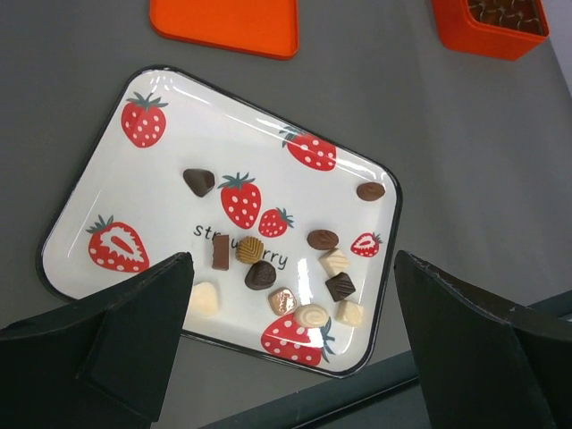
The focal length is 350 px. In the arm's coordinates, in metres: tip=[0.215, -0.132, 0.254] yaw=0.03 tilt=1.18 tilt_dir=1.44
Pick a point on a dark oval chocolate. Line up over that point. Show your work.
Dark oval chocolate: pixel (320, 239)
Spot straight below the gripper: (217, 291)
Gap right in the image: about 0.114 m
Gap up in the image: about 0.063 m
Image right, in the arm's axes = (cos(yaw), sin(yaw)) = (cos(0.03), sin(0.03)) = (1.000, 0.030)
Image up, in the arm's axes = (-sin(yaw), cos(yaw)) = (-0.030, 1.000)
Move = gap right * image right + gap up * image up = 0.114 * (1.000, 0.030) + 0.063 * (-0.030, 1.000) = (0.112, 0.066) m
Goal = tip + move = (0.215, -0.132) + (0.112, 0.066) = (0.327, -0.066) m
Distance to move = sqrt(0.112^2 + 0.066^2) = 0.130 m
Lined up before moving (within 0.02 m)? 0.130 >= 0.02, so no
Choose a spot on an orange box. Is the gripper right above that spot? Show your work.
Orange box: pixel (259, 27)
Spot straight below the gripper: (217, 291)
Gap right in the image: about 0.033 m
Gap up in the image: about 0.338 m
Image right, in the arm's axes = (cos(yaw), sin(yaw)) = (cos(0.03), sin(0.03)) = (1.000, 0.030)
Image up, in the arm's axes = (-sin(yaw), cos(yaw)) = (-0.030, 1.000)
Move = gap right * image right + gap up * image up = 0.033 * (1.000, 0.030) + 0.338 * (-0.030, 1.000) = (0.023, 0.339) m
Goal = tip + move = (0.215, -0.132) + (0.023, 0.339) = (0.238, 0.207) m
Distance to move = sqrt(0.023^2 + 0.339^2) = 0.340 m
Lined up (within 0.02 m)? 0.340 >= 0.02, so no
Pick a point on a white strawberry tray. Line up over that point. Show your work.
White strawberry tray: pixel (131, 212)
Spot straight below the gripper: (217, 291)
Gap right in the image: about -0.090 m
Gap up in the image: about 0.077 m
Image right, in the arm's axes = (cos(yaw), sin(yaw)) = (cos(0.03), sin(0.03)) = (1.000, 0.030)
Image up, in the arm's axes = (-sin(yaw), cos(yaw)) = (-0.030, 1.000)
Move = gap right * image right + gap up * image up = -0.090 * (1.000, 0.030) + 0.077 * (-0.030, 1.000) = (-0.092, 0.074) m
Goal = tip + move = (0.215, -0.132) + (-0.092, 0.074) = (0.123, -0.058) m
Distance to move = sqrt((-0.092)^2 + 0.074^2) = 0.118 m
Lined up before moving (within 0.02 m)? 0.118 >= 0.02, so no
